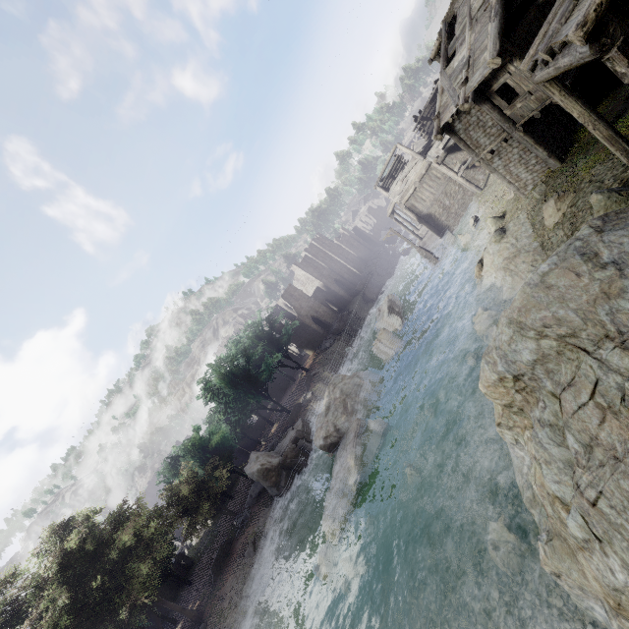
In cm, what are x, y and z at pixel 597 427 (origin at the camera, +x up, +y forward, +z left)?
(-212, 593, -533)

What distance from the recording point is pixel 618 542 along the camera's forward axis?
15.9ft

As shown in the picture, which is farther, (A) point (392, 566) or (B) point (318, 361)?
(B) point (318, 361)

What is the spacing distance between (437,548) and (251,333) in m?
36.9

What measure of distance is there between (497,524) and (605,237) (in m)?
8.77

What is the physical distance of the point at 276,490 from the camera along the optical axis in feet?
87.6

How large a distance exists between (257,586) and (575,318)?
2371 cm

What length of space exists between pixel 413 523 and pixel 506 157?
1878 centimetres

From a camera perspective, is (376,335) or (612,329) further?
(376,335)

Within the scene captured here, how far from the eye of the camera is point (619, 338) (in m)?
6.13

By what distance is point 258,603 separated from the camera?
18797mm

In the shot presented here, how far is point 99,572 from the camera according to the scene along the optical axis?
19.2 m

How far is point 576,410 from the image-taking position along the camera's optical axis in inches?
253

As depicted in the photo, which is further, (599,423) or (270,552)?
(270,552)

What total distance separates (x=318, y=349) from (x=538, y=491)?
42330 mm

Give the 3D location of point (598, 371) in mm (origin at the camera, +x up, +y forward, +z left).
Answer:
(-1126, 6266, -5649)

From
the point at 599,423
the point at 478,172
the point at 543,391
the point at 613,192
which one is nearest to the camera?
the point at 599,423

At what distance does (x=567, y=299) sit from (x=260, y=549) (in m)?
25.5

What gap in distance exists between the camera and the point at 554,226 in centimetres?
1358

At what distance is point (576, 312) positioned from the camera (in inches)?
284

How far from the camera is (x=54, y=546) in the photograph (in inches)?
853

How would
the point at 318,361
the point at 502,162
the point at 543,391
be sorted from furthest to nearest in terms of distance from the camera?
the point at 318,361
the point at 502,162
the point at 543,391

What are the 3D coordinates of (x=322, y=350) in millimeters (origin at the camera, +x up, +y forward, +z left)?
(-5618, 49250, -1308)
